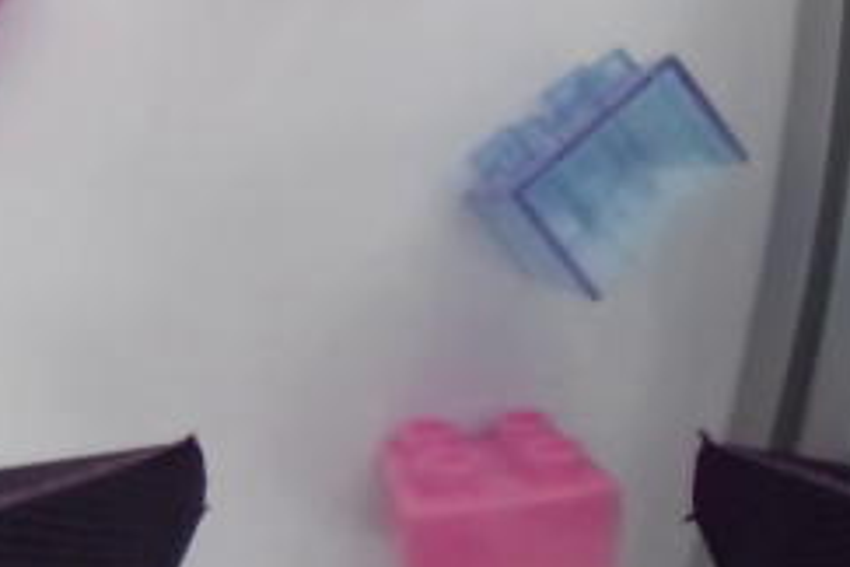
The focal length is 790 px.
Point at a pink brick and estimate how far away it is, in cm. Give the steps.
Location: (505, 519)
Edges: (391, 528), (616, 493)
Span in the image = sqrt((616 - 391)**2 + (528 - 493)**2) = 228 px
Real span ~ 3.1 cm
Depth = focal length * real span / span in the image = 790 * 3.1 / 228 = 10.7 cm
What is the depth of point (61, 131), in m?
0.119
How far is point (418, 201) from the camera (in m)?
0.131
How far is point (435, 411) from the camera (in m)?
0.134
